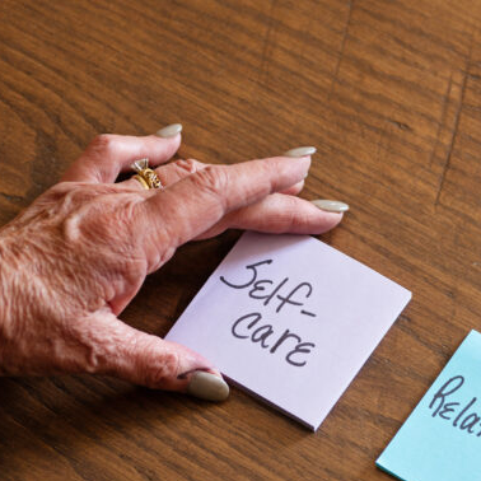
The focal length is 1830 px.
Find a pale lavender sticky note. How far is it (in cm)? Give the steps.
Pixel: (290, 321)
Opposite edges: (178, 321), (395, 321)
Span in pixels = 395 - 178 = 217 px
True span ≈ 9.6 cm
Depth = focal length × true span / span in pixels = 1830 × 9.6 / 217 = 81.0 cm
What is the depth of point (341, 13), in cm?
88.2
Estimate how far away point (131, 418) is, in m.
0.794
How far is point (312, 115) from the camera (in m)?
0.859
